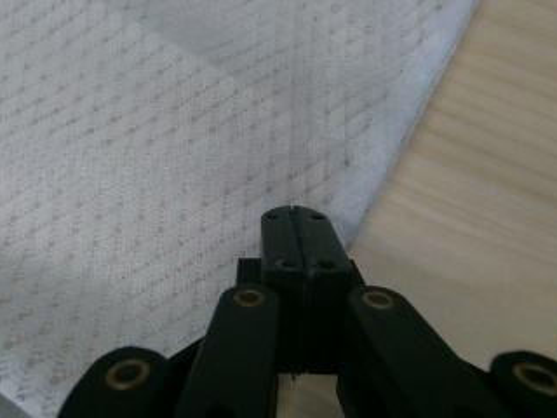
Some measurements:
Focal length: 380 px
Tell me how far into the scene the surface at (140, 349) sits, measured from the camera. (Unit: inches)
2.4
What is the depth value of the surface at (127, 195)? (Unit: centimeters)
11.8
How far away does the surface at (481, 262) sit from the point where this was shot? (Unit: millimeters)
119
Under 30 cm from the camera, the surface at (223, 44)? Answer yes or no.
yes
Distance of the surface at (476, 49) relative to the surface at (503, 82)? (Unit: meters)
0.016
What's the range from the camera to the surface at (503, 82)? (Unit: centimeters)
13.4
